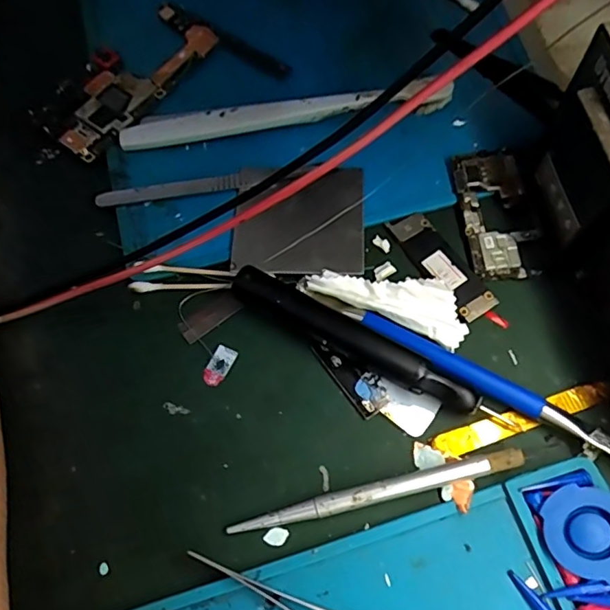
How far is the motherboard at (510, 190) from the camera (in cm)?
26.8
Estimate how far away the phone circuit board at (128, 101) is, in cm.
30.6
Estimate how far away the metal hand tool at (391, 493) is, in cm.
22.2
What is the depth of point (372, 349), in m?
0.23
